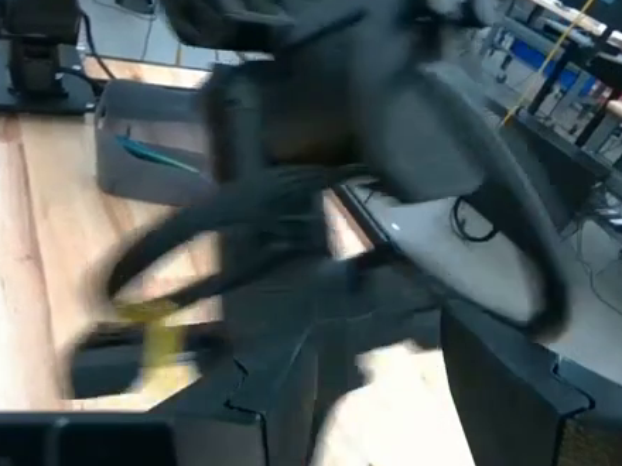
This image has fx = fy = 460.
1. Who's farther from the camera here, the spot at pixel (106, 390) or the spot at pixel (30, 377)?
The spot at pixel (30, 377).
2. Who's farther from the camera here, the spot at pixel (583, 54) or the spot at pixel (290, 134)?
The spot at pixel (583, 54).
3. Who's farther from the camera here, the spot at pixel (552, 195) or the spot at pixel (388, 123)?
The spot at pixel (552, 195).
4. Please report the distance between the lens and the spot at pixel (157, 108).
0.659 m.
